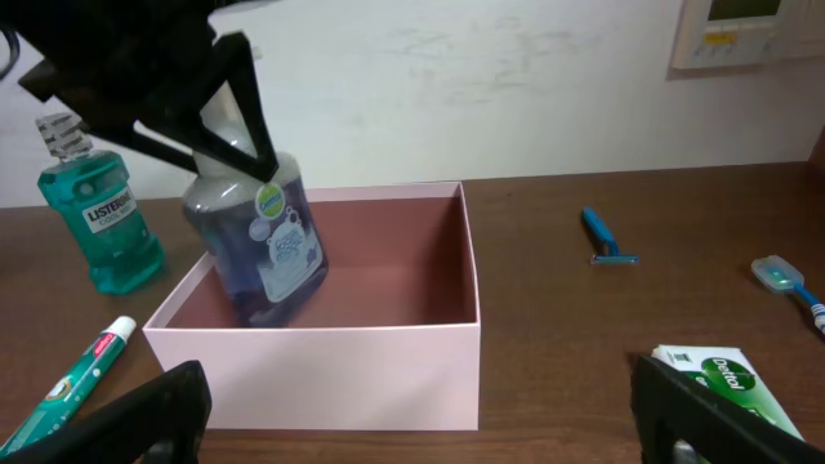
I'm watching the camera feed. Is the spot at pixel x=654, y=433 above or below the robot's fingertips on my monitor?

Below

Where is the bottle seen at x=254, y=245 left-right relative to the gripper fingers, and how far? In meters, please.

0.101 m left

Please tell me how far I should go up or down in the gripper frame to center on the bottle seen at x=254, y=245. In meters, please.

0.050 m down

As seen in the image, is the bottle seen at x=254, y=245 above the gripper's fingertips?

Yes

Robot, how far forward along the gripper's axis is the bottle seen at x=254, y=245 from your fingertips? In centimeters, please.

Approximately 16.9 cm

